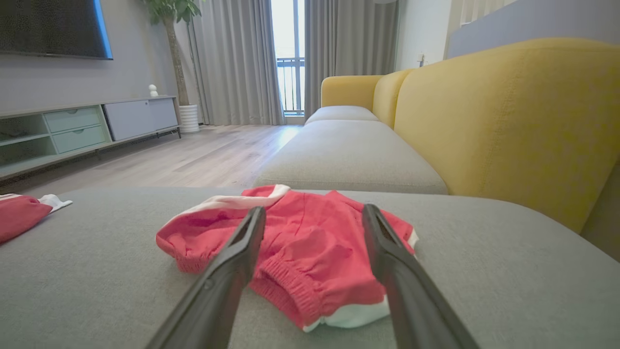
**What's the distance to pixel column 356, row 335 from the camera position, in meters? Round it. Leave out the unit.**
0.20

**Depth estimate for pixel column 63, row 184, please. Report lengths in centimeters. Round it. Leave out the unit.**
160

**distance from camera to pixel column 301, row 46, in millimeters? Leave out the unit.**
3488

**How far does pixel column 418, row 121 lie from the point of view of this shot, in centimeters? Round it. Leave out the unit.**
103

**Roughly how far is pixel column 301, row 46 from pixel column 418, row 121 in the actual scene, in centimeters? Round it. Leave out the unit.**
313

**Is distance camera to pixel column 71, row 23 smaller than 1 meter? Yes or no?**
No

